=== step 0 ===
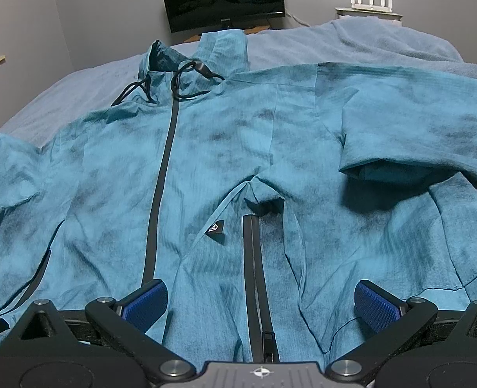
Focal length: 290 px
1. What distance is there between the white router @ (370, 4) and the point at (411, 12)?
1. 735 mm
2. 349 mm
2
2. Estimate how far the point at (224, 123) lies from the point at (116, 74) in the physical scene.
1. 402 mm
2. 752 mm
2
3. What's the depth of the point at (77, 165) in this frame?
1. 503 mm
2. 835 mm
1
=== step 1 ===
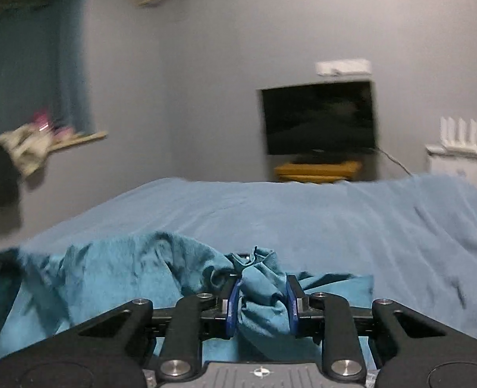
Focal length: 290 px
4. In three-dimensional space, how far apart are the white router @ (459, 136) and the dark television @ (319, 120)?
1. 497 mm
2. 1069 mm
2
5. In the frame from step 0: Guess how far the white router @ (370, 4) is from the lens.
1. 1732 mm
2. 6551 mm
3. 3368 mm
1
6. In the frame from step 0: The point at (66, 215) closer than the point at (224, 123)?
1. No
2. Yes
2
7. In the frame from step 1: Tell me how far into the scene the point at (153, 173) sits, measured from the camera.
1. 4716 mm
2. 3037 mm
2
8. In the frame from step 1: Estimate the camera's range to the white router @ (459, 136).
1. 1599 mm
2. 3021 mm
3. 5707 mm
1
